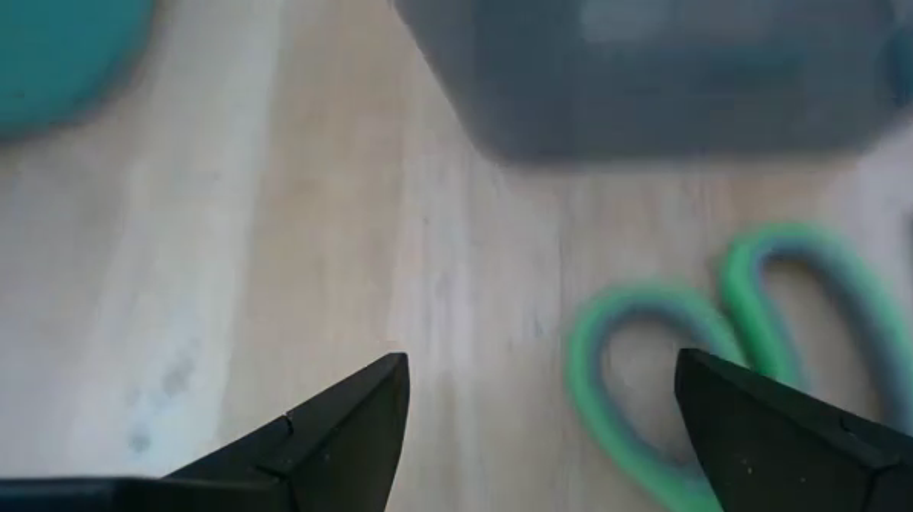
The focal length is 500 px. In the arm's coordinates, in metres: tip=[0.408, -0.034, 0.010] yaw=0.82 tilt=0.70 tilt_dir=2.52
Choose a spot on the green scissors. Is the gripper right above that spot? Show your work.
Green scissors: pixel (577, 359)
Going straight down, the gripper lands at: (541, 379)
Gap right in the image: about 0.009 m
Gap up in the image: about 0.004 m
Image right, in the arm's axes = (cos(yaw), sin(yaw)) = (cos(0.82), sin(0.82)) = (0.682, 0.731)
Image up, in the arm's axes = (-sin(yaw), cos(yaw)) = (-0.731, 0.682)
Move = gap right * image right + gap up * image up = 0.009 * (0.682, 0.731) + 0.004 * (-0.731, 0.682) = (0.003, 0.009) m
New position = tip + move = (0.408, -0.034) + (0.003, 0.009) = (0.411, -0.025) m
Distance to move = sqrt(0.003^2 + 0.009^2) = 0.009 m
Lined up (within 0.02 m)? 0.009 < 0.02, so yes
